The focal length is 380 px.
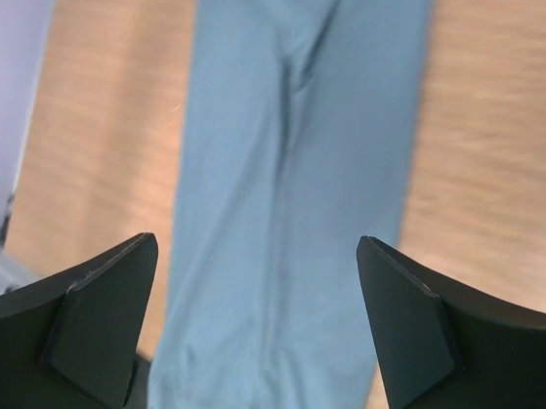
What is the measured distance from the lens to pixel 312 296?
365 millimetres

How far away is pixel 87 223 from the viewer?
1.672 ft

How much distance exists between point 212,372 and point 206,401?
33mm

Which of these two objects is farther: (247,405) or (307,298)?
(247,405)

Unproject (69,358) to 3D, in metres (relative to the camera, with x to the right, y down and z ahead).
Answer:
(-0.045, 0.034, 0.083)

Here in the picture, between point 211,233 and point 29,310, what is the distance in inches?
13.66

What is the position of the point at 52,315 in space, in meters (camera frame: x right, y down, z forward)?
(-0.044, 0.022, 0.075)

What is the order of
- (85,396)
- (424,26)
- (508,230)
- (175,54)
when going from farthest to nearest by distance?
1. (175,54)
2. (424,26)
3. (508,230)
4. (85,396)

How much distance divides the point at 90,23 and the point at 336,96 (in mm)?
375

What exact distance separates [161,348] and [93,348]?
0.391 m

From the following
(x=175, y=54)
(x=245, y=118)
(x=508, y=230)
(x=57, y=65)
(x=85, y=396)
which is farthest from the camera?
(x=57, y=65)

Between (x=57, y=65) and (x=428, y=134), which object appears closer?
(x=428, y=134)

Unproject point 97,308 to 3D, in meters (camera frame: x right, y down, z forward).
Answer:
(-0.045, 0.027, 0.096)

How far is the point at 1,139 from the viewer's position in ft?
1.999

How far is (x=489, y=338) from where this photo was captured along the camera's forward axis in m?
0.065

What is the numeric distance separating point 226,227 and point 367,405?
0.214 m

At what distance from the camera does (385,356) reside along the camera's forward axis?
0.384 ft

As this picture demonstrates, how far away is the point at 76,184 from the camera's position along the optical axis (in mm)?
519

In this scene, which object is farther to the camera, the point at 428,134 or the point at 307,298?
the point at 307,298

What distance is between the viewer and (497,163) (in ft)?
0.969

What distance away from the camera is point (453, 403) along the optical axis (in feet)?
0.255

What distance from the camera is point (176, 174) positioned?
437 millimetres

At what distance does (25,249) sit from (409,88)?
0.582m
